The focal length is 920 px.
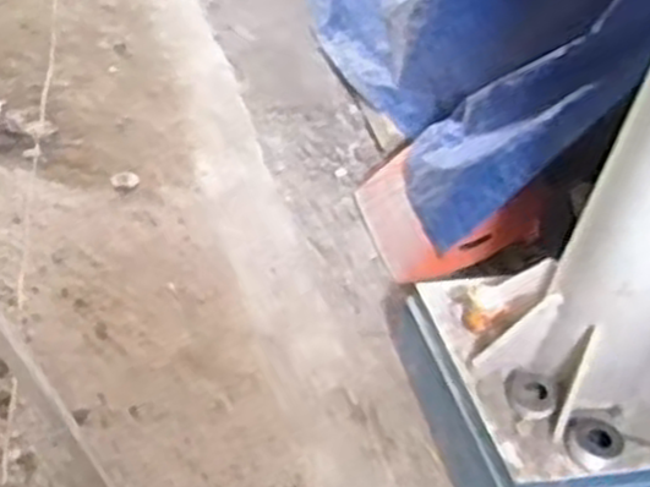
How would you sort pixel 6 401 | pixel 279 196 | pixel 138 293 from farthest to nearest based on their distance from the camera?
pixel 279 196, pixel 138 293, pixel 6 401

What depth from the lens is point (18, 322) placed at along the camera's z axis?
207.1 centimetres

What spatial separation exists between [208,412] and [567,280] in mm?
781

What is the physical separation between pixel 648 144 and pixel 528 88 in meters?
0.681

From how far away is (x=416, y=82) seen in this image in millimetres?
2863

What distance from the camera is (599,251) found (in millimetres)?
1821

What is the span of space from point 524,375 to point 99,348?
919mm

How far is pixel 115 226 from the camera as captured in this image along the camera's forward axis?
2.440 m

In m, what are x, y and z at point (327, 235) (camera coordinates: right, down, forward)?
(-0.002, -0.019, 2.547)

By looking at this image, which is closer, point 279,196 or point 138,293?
point 138,293

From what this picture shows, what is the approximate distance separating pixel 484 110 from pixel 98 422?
1.243 metres

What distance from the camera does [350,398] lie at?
210.4 cm

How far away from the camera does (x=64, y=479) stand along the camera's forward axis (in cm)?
176.3

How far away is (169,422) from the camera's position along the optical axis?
196.6 cm

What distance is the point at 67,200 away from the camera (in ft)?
8.068

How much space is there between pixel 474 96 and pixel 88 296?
1.119 metres

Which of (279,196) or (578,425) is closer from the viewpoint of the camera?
(578,425)

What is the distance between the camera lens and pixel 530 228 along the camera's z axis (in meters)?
2.363

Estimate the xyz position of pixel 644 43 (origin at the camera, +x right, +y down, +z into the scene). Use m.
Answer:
(0.604, -0.386, 1.960)

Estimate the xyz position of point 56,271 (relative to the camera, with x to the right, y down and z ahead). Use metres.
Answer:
(-0.677, 0.070, 2.260)

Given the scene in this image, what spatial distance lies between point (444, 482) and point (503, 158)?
2.462ft

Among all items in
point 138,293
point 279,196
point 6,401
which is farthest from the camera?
point 279,196

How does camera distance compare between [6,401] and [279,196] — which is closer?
[6,401]
